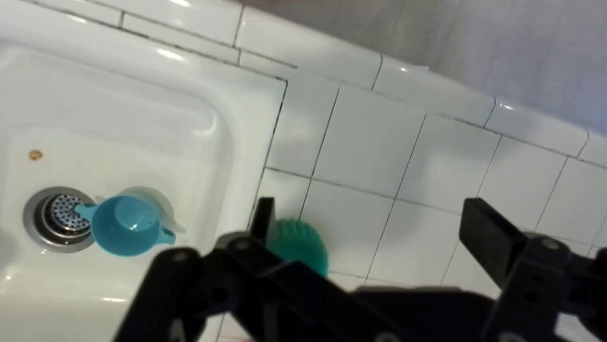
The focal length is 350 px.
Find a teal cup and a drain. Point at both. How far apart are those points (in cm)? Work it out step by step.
Teal cup: pixel (127, 229), depth ≈ 56.6 cm
Drain: pixel (58, 229), depth ≈ 55.6 cm
Gap in the image plane ≈ 10.6 cm
Depth gap = 56.6 − 55.6 = 1.0 cm
Distance = √(gap in the image plane² + depth gap²) = √(10.6² + 1.0²) = 10.6 cm
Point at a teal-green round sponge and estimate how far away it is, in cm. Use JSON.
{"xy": [294, 242], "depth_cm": 37.3}
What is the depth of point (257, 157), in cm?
38.1
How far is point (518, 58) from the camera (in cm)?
134.2
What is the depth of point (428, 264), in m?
0.461
